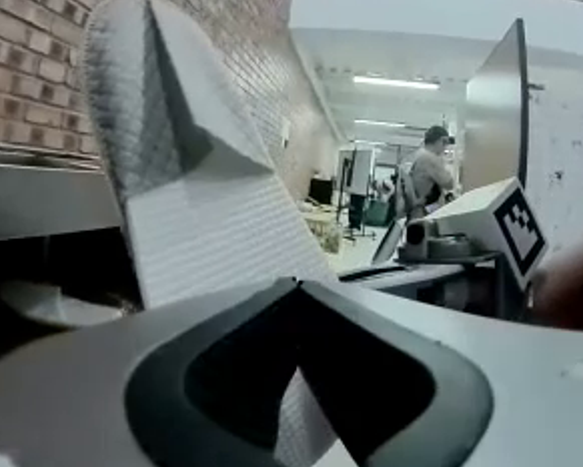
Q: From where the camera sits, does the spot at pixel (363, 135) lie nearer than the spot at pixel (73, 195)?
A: No.
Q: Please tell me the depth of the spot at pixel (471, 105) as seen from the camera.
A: Roughly 157.5 cm.
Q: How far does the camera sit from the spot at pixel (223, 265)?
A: Roughly 15.4 cm.
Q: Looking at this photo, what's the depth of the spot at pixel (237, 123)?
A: Roughly 17.1 cm.
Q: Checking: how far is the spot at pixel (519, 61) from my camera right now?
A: Roughly 86.8 cm.
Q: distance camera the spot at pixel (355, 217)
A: Roughly 527.0 cm.
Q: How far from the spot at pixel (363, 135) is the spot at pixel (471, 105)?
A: Roughly 399.4 cm.
